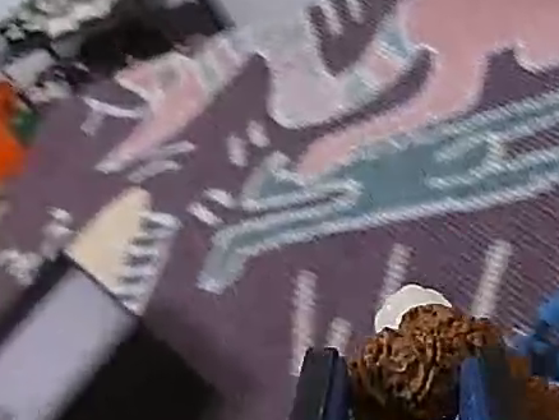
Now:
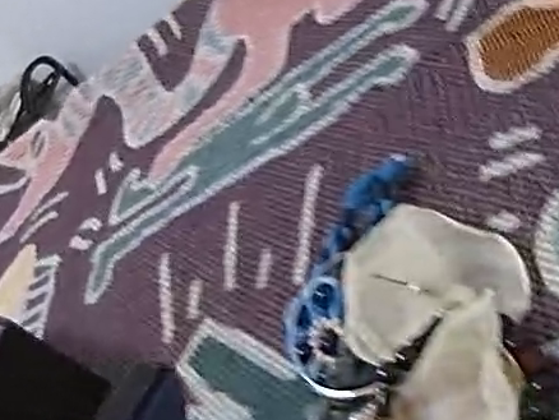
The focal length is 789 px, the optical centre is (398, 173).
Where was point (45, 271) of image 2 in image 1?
[156, 229]
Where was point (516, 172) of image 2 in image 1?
out of view
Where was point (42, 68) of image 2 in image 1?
out of view
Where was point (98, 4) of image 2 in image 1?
out of view
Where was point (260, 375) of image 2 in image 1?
out of view
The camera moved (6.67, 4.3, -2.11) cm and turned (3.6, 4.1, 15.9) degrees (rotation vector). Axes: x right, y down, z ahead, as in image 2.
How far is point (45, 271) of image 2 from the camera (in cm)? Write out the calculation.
Match in image 1: (156, 229)
Lens distortion: too large to triangulate
Depth by eye: about 46.5 cm
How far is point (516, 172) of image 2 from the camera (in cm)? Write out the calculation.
Match in image 1: out of view, so can't triangulate
Depth by eye: about 27.6 cm
